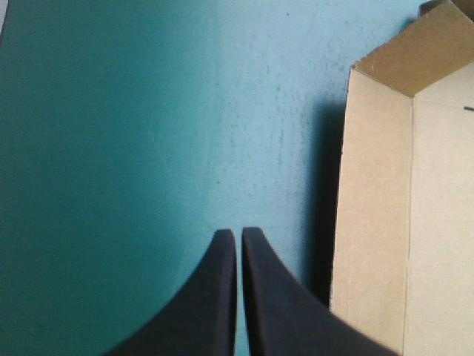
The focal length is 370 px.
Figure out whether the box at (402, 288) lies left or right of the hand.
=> From what I can see, right.
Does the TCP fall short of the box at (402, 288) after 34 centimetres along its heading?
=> No
